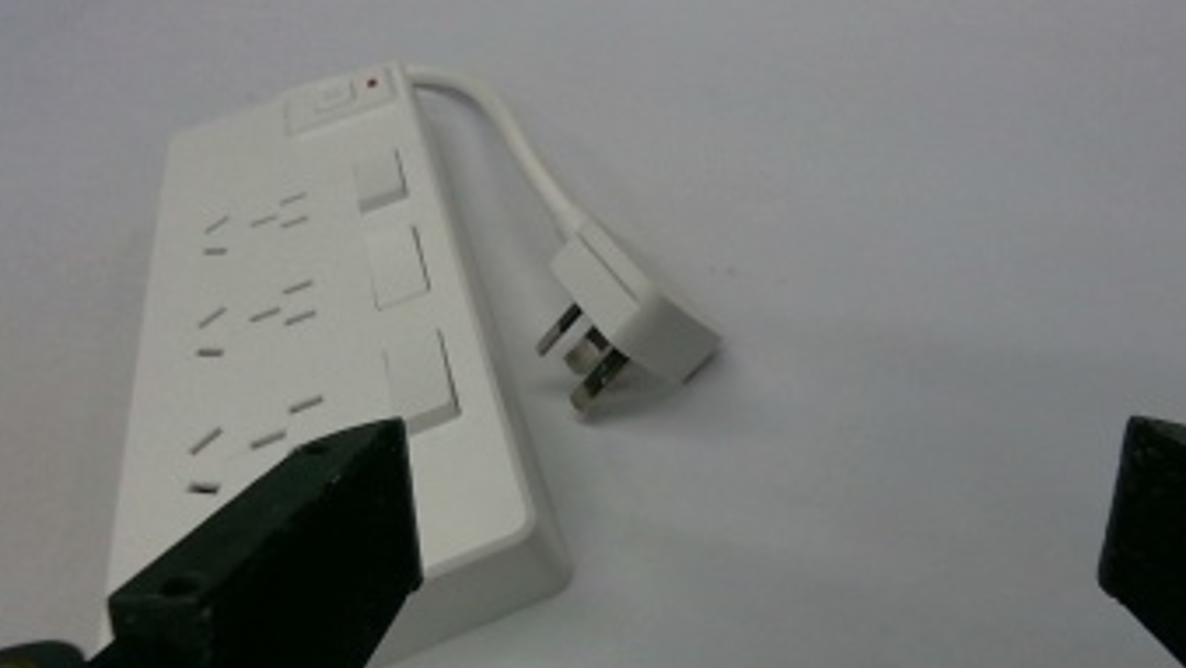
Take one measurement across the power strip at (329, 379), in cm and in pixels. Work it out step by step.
Physical size ≈ 8.7 cm
Opposite edges: (125, 446), (488, 327)
Apparent size = √((488 - 125)² + (446 - 327)²) = 382 px
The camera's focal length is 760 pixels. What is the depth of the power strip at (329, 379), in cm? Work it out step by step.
Distance from the camera = focal length × physical size / apparent size = 760 × 8.7 / 382 = 17.3 cm
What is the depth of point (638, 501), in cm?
17.2
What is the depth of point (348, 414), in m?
0.168
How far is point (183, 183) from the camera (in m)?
0.242
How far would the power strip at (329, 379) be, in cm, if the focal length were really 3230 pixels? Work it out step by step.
Distance from the camera = focal length × physical size / apparent size = 3230 × 8.7 / 382 = 73.6 cm
